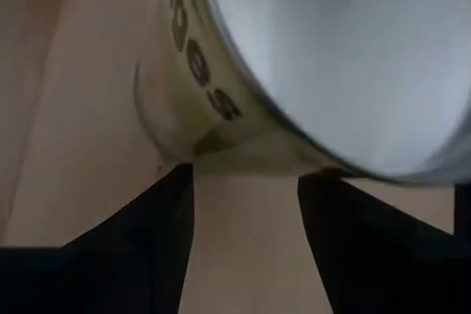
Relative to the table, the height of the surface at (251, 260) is 0.000m.
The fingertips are 0.035m off the table.
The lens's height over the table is 0.138m.
